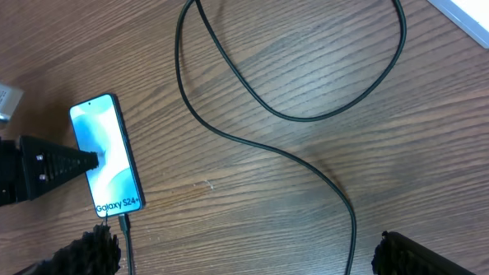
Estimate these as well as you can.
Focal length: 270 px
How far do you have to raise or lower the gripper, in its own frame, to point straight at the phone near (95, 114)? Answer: down by 0.036m
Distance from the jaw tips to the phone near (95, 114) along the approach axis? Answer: 0.263m
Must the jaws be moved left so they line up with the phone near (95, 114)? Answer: yes
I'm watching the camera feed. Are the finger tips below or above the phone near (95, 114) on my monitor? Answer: below
